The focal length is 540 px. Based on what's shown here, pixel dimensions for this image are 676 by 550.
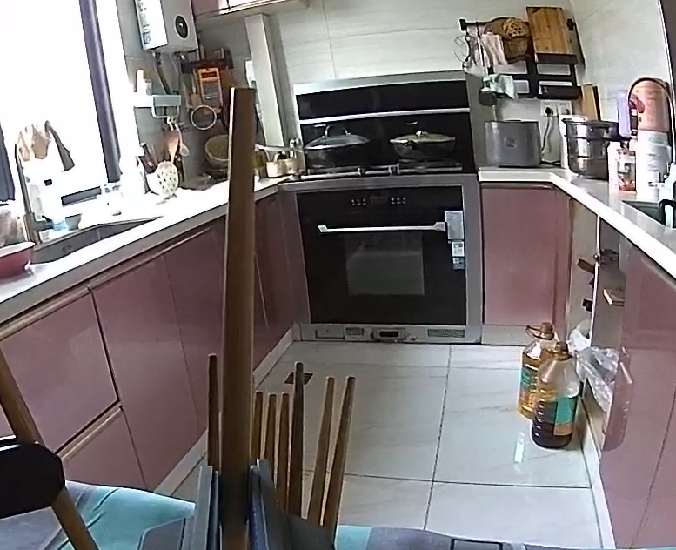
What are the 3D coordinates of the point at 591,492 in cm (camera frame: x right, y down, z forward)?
(79.9, 61.0, 139.9)

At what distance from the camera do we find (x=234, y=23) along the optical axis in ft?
9.009

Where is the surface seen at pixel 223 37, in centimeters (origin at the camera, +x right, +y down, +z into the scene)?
(-58.7, -136.5, 278.5)

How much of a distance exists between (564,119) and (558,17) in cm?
90.0

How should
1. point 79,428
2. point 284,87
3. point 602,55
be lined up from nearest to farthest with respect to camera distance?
point 79,428 < point 602,55 < point 284,87

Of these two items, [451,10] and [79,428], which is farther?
[451,10]

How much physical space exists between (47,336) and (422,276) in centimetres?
174.0

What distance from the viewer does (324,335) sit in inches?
103.33

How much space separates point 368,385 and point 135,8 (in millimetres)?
2081

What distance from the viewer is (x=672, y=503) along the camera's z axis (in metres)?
0.759

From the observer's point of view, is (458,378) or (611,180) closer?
(611,180)

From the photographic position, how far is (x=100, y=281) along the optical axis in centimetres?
120.3

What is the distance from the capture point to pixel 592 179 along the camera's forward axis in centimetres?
187.6

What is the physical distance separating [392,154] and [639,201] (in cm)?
134.8

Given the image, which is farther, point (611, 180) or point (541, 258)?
point (541, 258)

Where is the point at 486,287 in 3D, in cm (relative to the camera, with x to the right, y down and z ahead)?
(68.0, 4.3, 237.3)

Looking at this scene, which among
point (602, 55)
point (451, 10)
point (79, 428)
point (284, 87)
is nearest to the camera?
point (79, 428)

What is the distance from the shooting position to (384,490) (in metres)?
1.523

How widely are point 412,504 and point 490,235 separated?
1267mm

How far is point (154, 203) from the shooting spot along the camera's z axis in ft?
7.069

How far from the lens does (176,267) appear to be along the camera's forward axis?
1.586 meters

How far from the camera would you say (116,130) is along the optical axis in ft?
7.575

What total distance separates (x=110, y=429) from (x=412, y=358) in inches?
58.46
